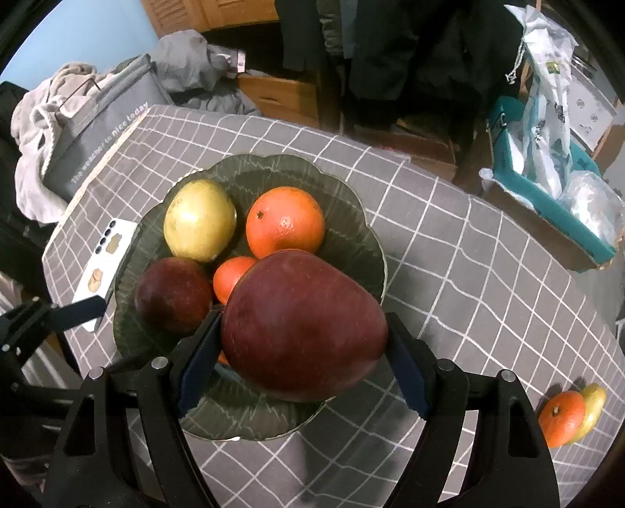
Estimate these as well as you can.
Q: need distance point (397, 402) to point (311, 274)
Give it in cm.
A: approx. 12.6cm
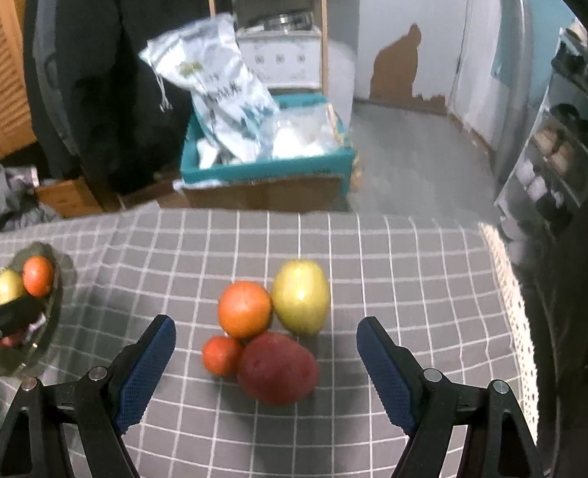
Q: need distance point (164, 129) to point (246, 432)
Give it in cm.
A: approx. 64.5cm
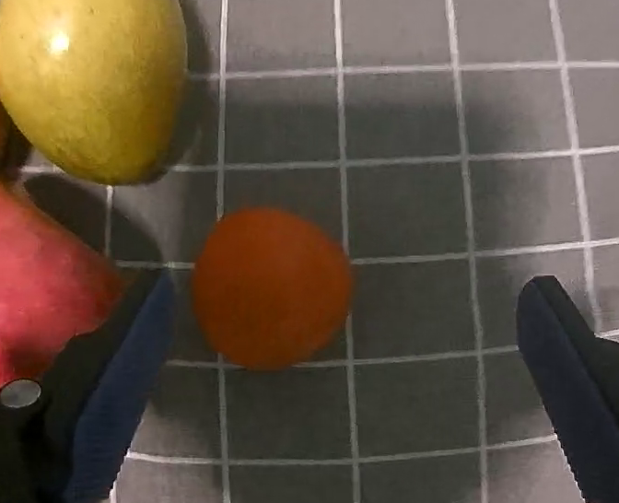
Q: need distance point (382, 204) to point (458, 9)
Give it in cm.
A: approx. 7.6cm
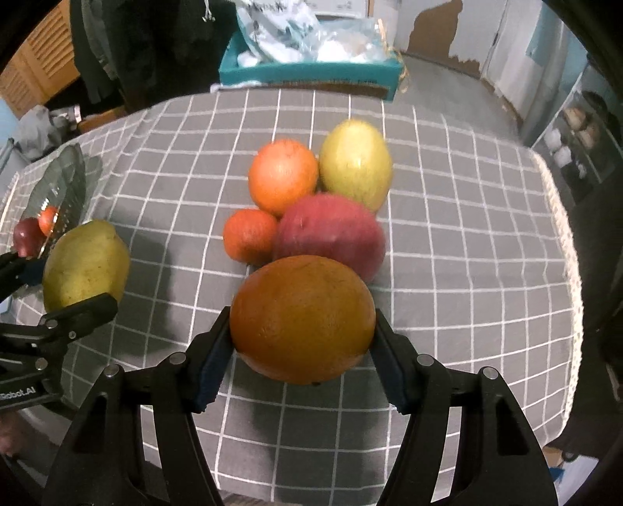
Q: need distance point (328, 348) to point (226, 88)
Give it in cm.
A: approx. 46.9cm
